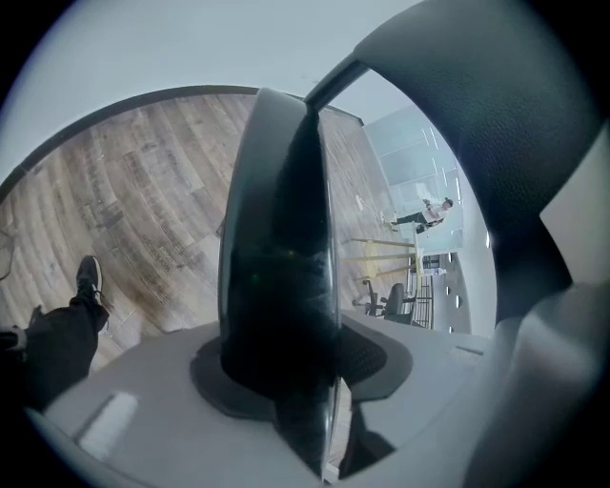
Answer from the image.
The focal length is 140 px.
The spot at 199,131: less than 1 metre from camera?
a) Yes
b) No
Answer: a)
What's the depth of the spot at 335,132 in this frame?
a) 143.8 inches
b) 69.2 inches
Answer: b)
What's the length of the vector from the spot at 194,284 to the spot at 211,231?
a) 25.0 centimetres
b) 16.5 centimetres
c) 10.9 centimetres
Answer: a)
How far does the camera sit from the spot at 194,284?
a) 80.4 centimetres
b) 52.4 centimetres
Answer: b)
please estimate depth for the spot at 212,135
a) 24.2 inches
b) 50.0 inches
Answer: a)
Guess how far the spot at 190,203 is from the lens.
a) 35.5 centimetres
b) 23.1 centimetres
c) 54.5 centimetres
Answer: c)
